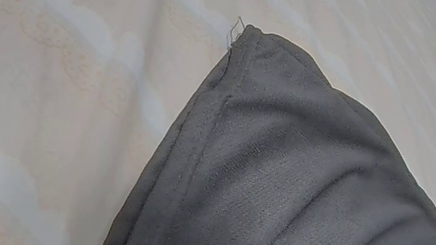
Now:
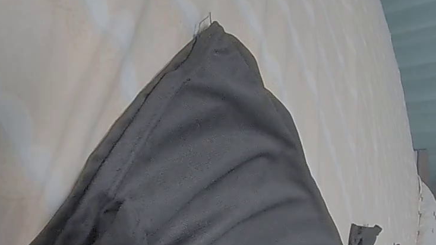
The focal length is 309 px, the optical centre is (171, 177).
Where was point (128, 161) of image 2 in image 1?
[166, 213]
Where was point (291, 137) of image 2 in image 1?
[383, 142]
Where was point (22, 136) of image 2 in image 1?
[21, 201]
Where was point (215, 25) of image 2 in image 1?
[250, 29]
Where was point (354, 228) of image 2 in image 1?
out of view
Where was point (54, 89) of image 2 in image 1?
[56, 139]
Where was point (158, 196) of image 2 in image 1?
out of view
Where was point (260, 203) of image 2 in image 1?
[362, 234]
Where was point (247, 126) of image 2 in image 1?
[322, 139]
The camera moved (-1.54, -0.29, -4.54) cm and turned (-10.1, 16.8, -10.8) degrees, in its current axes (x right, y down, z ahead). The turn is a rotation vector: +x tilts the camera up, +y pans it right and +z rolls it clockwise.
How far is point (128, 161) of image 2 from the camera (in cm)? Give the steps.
Same point in image 1: (166, 213)
Lens distortion: small
Corrected for the turn = (166, 213) rotated by (10.1, -16.8, 10.8) degrees = (71, 148)
Parallax in x = 71 - 128 = -57 px
Pixels from centre = 71 - 171 = -100 px
Depth = (focal length · move right - pixels from centre · move ahead) / parallax = (309 · (-1.54) - (-100) · (-4.54)) / (-57) = (-475.86 - 454) / (-57) = -929.86 / (-57) = 16.3 cm
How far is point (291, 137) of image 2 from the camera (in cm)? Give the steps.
Same point in image 1: (383, 142)
Lens distortion: too large to triangulate
Depth by eye ≈ 26.3 cm
